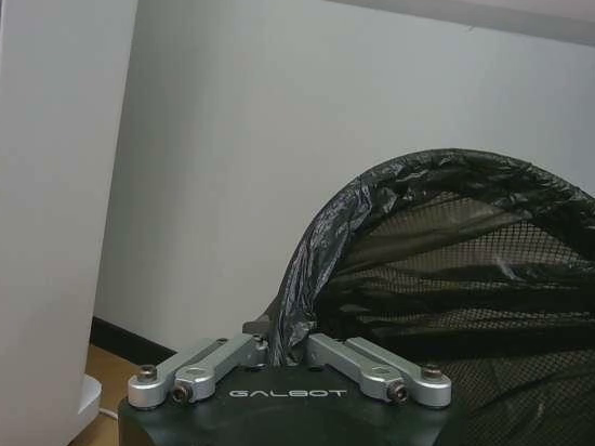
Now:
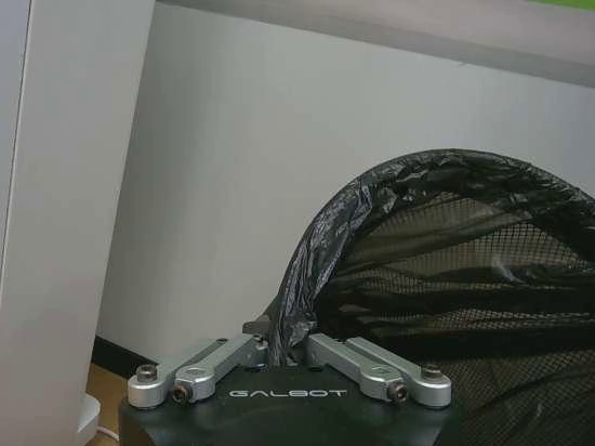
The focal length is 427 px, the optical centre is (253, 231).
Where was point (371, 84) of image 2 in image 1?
[373, 52]
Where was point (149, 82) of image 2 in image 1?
[143, 56]
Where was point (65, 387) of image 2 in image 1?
[62, 368]
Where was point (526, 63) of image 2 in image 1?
[537, 24]
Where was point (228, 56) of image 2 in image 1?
[224, 27]
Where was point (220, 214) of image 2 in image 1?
[219, 192]
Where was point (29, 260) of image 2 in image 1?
[17, 237]
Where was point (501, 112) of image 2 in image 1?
[510, 78]
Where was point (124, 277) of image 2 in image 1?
[124, 258]
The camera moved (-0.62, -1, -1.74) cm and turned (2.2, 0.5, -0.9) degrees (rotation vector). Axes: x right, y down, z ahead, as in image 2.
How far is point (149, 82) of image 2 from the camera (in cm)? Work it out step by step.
Match in image 1: (143, 56)
Lens distortion: small
With the camera's turn undone = (143, 56) rotated by (-2.2, -0.5, 0.9) degrees = (143, 73)
Disparity in y = 73 - 82 = -9 px, too small to triangulate
Estimated depth ≈ 71.6 cm
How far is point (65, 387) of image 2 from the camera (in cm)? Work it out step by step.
Match in image 1: (62, 368)
Lens distortion: small
With the camera's turn undone = (62, 368) rotated by (-2.2, -0.5, 0.9) degrees = (53, 384)
Disparity in x = 53 - 65 = -12 px
Pixels from centre = 53 - 253 = -200 px
Depth = (focal length × move right - pixels from centre × move ahead) / disparity = (427 × (-0.62) - (-200) × (-1.74)) / (-12) = (-264.74 - 348) / (-12) = -612.74 / (-12) = 51.1 cm
